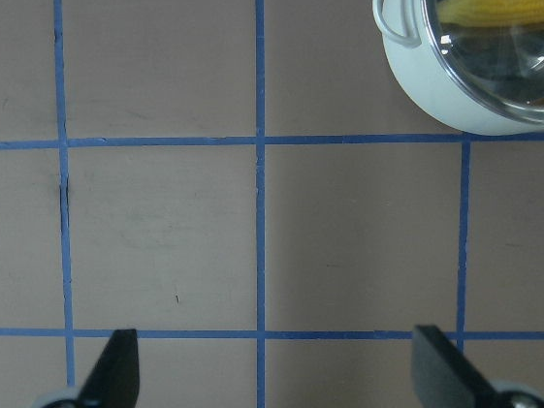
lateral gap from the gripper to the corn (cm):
24.4 right
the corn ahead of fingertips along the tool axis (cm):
28.4
